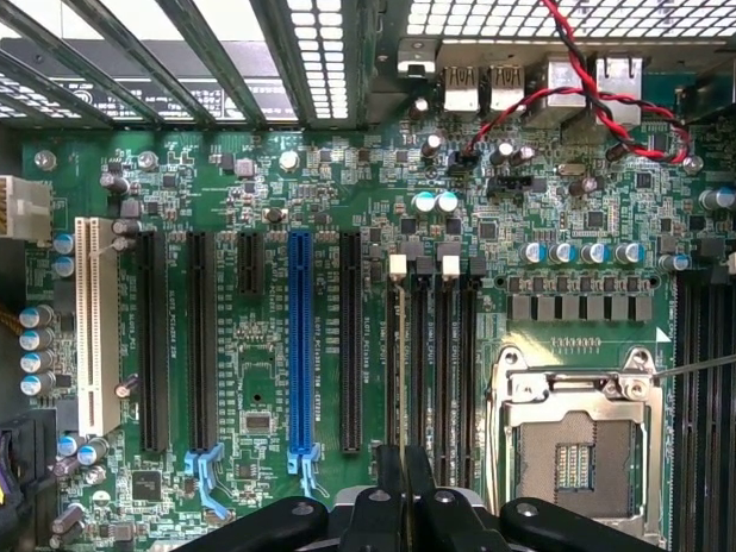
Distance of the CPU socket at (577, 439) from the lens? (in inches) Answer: 7.8 inches
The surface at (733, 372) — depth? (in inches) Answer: 7.9 inches
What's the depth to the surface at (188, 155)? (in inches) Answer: 7.7 inches
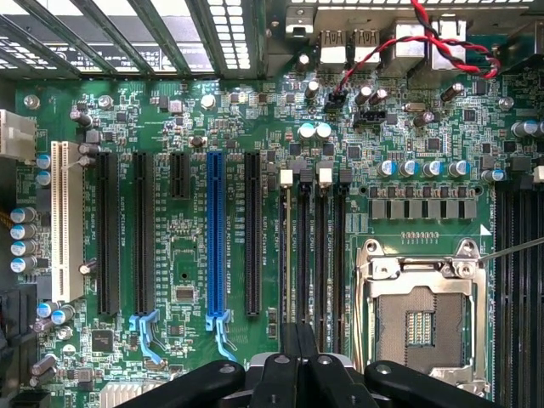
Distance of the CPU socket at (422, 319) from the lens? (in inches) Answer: 7.5 inches
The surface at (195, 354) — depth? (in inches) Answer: 7.6 inches
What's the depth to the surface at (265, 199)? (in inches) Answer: 7.6 inches
